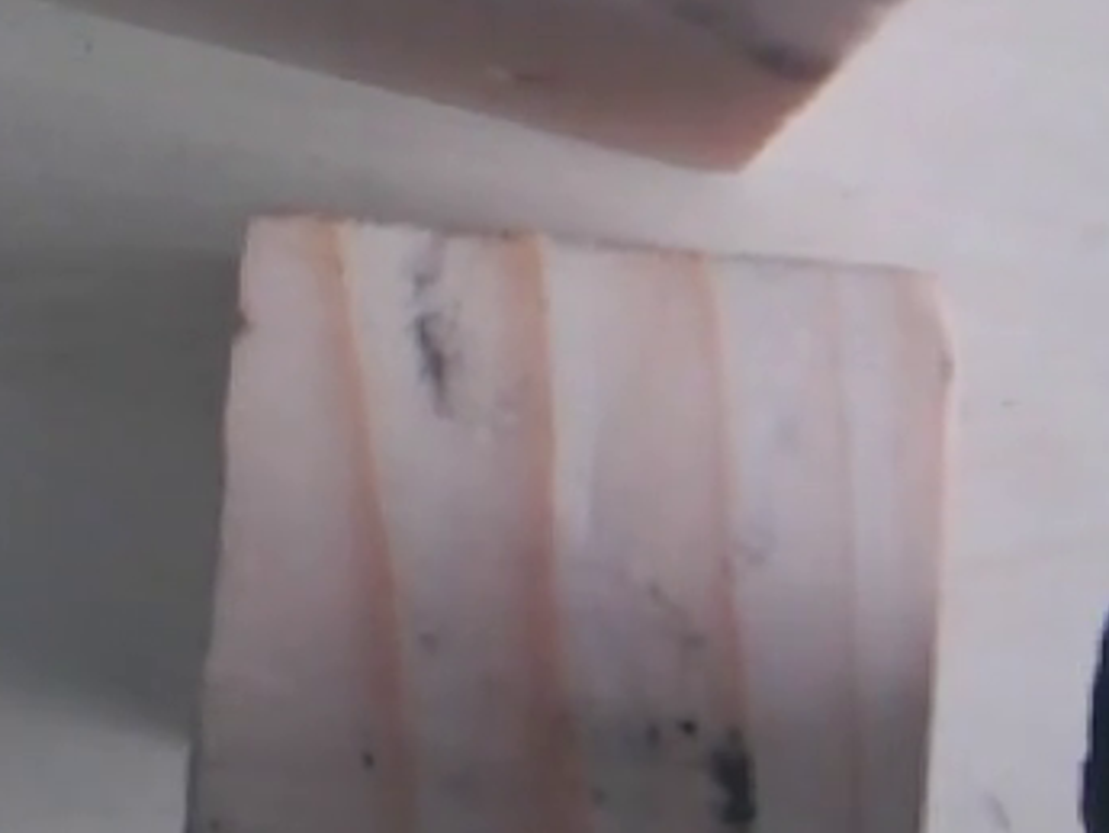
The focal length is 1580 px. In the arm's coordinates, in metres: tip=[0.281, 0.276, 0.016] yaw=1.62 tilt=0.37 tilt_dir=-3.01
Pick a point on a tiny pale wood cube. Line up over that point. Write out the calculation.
Tiny pale wood cube: at (570, 667)
Spot straight below the gripper: (526, 726)
Gap right in the image ~ 0.002 m
Gap up in the image ~ 0.008 m
Image right, in the arm's axes = (cos(yaw), sin(yaw)) = (cos(1.62), sin(1.62)) = (-0.049, 0.999)
Image up, in the arm's axes = (-sin(yaw), cos(yaw)) = (-0.999, -0.049)
Move = gap right * image right + gap up * image up = 0.002 * (-0.049, 0.999) + 0.008 * (-0.999, -0.049) = (-0.008, 0.002) m
Goal = tip + move = (0.281, 0.276) + (-0.008, 0.002) = (0.273, 0.278) m
Distance to move = sqrt((-0.008)**2 + 0.002**2) = 0.008 m
Lined up before the move (within 0.02 m)? 0.008 < 0.02, so yes
